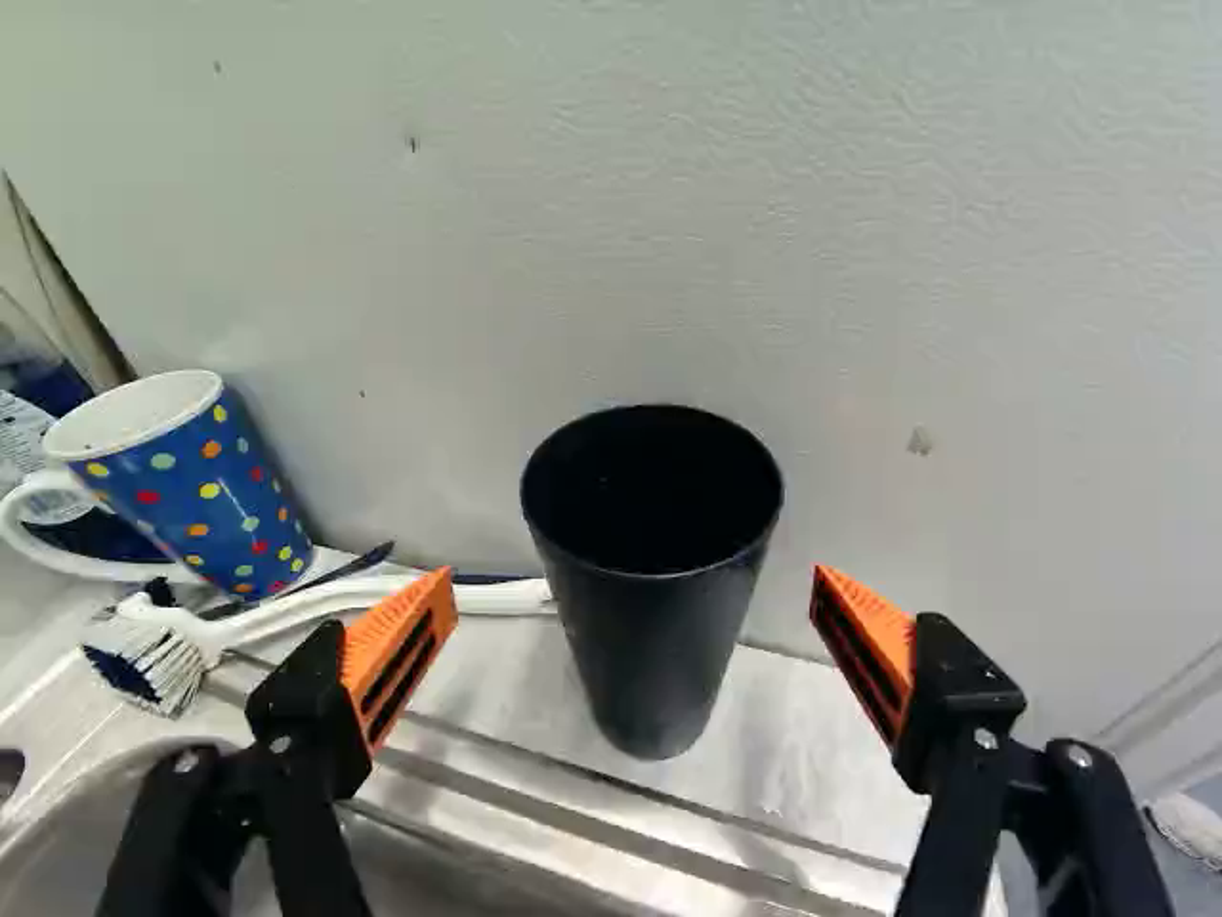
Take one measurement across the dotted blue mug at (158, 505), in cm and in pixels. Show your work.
True size ≈ 13.3 cm
Endpoints: (149, 578), (177, 371)
Size in pixels = √((177 − 149)² + (578 − 371)²) = 209 px
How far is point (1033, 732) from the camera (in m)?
0.259
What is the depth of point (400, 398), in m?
0.245
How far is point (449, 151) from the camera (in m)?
0.160
